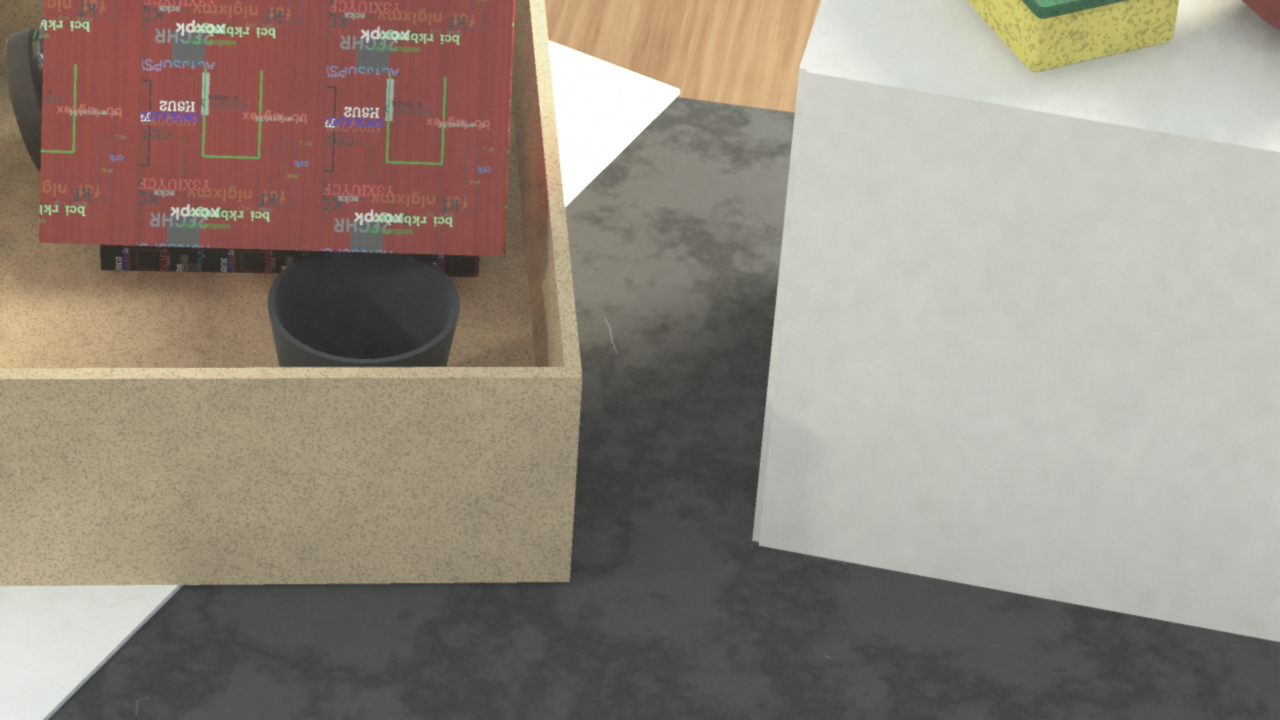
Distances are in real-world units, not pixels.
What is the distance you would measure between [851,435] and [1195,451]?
6.06 inches

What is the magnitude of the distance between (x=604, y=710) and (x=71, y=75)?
1.219 feet

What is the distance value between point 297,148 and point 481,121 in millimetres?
84

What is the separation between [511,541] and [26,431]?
0.223 meters

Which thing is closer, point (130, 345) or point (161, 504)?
point (161, 504)

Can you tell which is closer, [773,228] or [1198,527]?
[1198,527]

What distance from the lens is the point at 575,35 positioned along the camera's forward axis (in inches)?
130.63

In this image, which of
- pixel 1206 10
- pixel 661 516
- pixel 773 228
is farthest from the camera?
pixel 773 228

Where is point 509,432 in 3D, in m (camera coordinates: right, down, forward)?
(-0.057, 0.032, 1.798)

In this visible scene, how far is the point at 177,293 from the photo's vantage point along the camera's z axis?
1.999m

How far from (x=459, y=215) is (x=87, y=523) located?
0.220m

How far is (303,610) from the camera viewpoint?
1836mm

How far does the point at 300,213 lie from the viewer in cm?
185.8

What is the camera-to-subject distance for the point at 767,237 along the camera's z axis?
2071 millimetres

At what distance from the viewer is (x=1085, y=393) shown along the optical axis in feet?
5.885

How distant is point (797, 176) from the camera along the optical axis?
1755 mm

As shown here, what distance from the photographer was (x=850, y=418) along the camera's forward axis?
183.0cm

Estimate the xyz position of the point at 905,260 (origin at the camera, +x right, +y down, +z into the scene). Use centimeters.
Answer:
(11.5, -4.3, 177.0)

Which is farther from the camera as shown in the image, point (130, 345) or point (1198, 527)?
point (130, 345)

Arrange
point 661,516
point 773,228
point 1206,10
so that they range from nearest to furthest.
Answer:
point 1206,10 → point 661,516 → point 773,228

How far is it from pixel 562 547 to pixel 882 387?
16.2 cm

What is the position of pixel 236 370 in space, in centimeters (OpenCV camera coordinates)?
(-17.5, 0.5, 177.2)

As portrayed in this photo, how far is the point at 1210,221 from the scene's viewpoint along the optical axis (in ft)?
5.655
